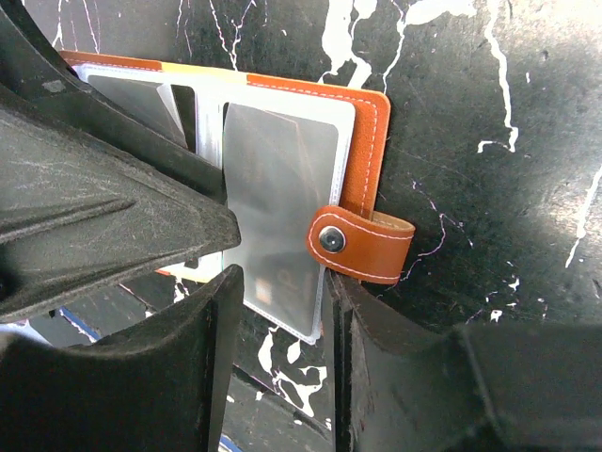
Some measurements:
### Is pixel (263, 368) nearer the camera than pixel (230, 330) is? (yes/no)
no

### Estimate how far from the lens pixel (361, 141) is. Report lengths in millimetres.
125

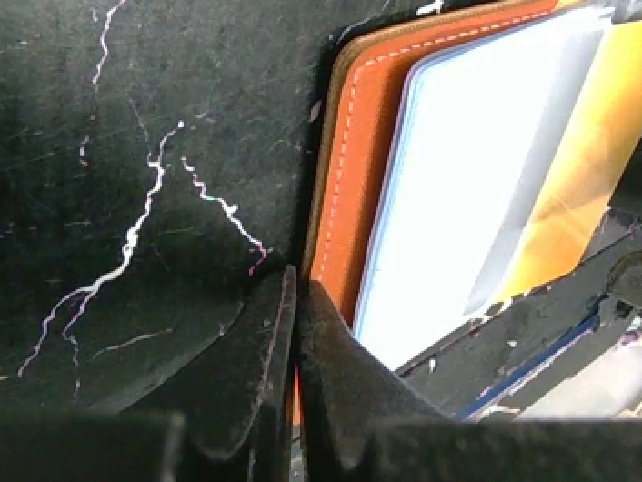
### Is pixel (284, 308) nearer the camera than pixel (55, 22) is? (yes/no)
no

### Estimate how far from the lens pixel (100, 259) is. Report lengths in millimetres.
110

